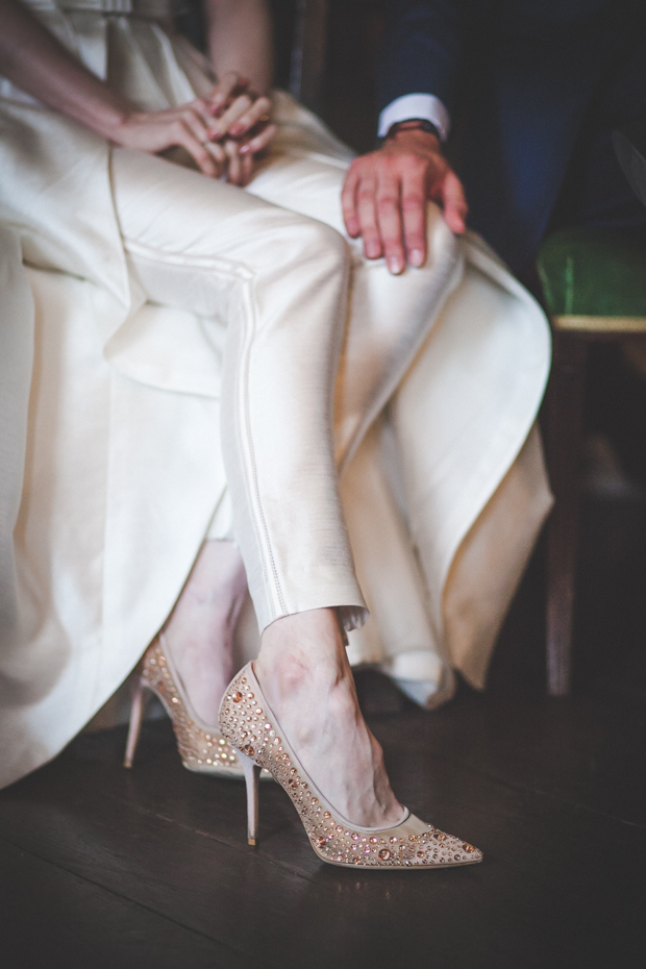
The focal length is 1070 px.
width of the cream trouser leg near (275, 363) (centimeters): 18
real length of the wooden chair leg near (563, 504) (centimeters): 38
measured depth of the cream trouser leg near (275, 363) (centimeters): 84
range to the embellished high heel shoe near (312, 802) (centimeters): 78
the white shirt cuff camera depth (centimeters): 114
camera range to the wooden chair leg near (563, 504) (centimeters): 114
